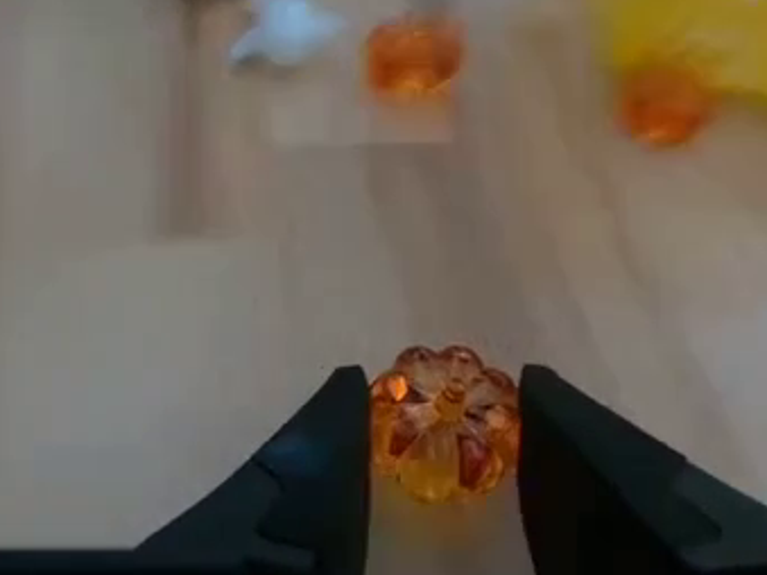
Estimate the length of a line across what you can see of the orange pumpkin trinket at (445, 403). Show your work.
Physical size ≈ 2.2 cm
Edge pixels: (445, 347), (445, 501)
Size in the image = 501 - 347 = 154 px
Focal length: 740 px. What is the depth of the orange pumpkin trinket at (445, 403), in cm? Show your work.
Distance from the camera = focal length * physical size / size in the image = 740 * 2.2 / 154 = 10.6 cm
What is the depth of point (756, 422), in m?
0.131
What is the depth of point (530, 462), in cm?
9.2
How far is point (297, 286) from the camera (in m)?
0.136
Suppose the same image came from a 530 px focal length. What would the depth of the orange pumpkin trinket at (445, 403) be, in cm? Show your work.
Distance from the camera = focal length * physical size / size in the image = 530 * 2.2 / 154 = 7.6 cm
